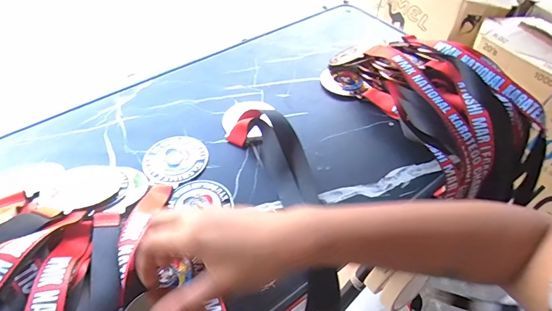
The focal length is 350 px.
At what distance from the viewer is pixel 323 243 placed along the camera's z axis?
0.878 feet

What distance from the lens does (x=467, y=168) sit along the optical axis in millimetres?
433

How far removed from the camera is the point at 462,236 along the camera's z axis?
0.952 ft

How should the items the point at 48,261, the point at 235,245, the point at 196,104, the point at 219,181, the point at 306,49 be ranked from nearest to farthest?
the point at 235,245 → the point at 48,261 → the point at 219,181 → the point at 196,104 → the point at 306,49

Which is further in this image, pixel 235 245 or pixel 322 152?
pixel 322 152

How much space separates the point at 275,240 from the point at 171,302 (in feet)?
0.286

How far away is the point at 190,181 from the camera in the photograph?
1.328 ft

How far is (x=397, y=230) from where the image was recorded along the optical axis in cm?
27.8

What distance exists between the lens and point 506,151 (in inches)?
18.77

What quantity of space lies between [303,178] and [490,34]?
0.871 m

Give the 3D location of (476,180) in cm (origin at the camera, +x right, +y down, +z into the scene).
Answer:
(25.6, 3.1, 44.6)

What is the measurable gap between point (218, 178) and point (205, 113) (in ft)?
0.400

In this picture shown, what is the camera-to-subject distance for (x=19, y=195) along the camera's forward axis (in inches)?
13.65

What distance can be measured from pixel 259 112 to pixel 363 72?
20.4 cm

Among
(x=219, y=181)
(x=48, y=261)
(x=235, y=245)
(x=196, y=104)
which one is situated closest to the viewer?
(x=235, y=245)

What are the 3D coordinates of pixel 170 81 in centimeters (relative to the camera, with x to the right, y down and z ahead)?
(-16.3, -11.4, 53.1)

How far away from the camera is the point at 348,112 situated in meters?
0.500

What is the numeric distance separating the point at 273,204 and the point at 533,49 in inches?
33.90

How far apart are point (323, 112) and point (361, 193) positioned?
151mm

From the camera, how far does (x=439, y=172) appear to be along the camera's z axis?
420 millimetres

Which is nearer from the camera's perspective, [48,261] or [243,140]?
[48,261]

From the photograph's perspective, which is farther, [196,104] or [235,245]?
[196,104]

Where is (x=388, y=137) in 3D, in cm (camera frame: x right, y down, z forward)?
(15.6, -2.5, 48.0)
